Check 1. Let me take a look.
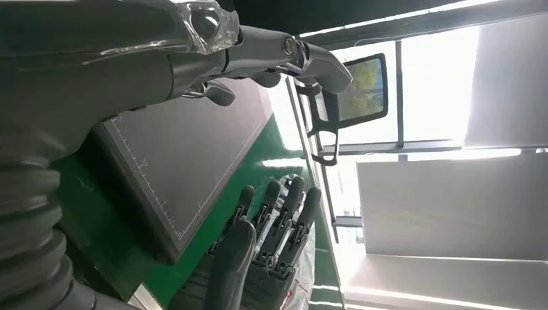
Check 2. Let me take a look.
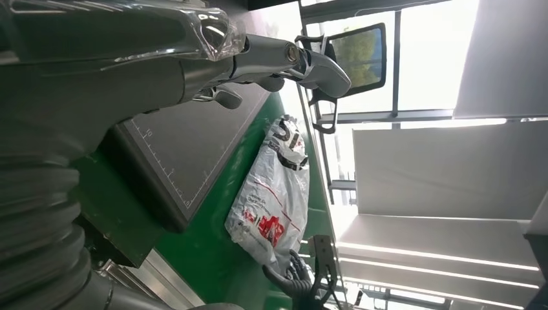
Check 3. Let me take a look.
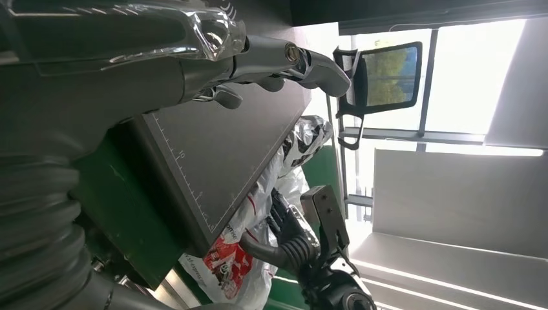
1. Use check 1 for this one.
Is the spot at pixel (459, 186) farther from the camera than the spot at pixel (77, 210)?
yes
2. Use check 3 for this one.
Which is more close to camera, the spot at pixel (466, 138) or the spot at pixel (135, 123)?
the spot at pixel (135, 123)
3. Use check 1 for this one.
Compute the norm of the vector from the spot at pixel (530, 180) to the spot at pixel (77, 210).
~407 centimeters
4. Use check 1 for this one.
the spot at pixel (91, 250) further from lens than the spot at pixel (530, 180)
no
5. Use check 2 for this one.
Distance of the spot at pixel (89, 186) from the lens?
~27 centimeters
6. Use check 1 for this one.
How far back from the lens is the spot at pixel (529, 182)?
~316 centimeters
